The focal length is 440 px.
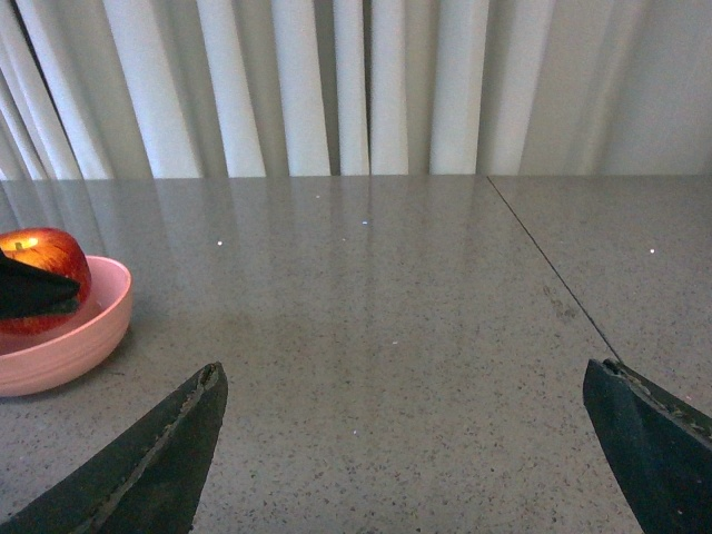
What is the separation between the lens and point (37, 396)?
0.312 m

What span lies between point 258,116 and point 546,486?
2.082ft

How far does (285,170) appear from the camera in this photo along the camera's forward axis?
0.752 m

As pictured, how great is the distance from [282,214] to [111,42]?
37.2 centimetres

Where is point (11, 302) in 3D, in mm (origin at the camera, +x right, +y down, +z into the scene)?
(-187, 16, 238)

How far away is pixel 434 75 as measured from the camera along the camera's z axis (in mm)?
665

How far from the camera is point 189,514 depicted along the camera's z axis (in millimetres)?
84

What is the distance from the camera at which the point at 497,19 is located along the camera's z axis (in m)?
0.620

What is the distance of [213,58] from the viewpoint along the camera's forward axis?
63.3 cm

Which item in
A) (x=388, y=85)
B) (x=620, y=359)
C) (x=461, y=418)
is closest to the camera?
(x=461, y=418)

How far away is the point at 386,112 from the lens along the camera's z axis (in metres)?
0.666

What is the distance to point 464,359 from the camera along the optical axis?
0.340 metres

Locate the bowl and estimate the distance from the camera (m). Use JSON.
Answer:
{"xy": [68, 344], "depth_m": 0.291}

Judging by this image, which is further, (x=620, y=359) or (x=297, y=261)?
(x=297, y=261)

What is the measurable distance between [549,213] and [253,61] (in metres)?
0.476

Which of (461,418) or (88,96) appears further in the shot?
(88,96)

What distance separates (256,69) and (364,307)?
1.479 ft

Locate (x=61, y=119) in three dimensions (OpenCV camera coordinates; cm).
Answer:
(-45.7, -23.7, 68.1)
